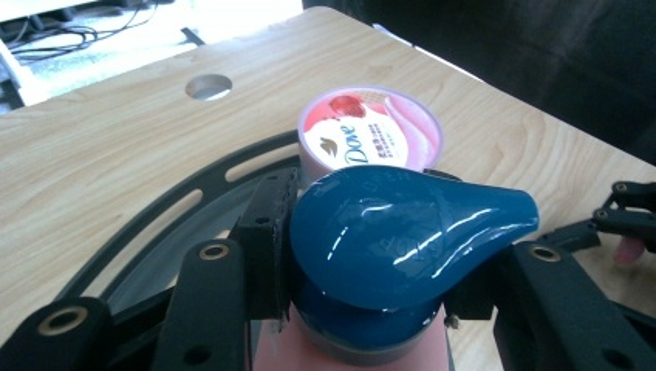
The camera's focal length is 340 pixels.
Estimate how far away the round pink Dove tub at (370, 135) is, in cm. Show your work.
Real size ~ 9.3 cm
Edge pixels: (300, 139), (435, 122)
Size in pixels = sqrt((435 - 300)**2 + (139 - 122)**2) = 136 px
Distance = focal length * real size / size in pixels = 340 * 9.3 / 136 = 23.3 cm
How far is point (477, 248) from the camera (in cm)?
7.5
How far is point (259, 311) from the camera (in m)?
0.078
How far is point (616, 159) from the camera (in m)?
0.322
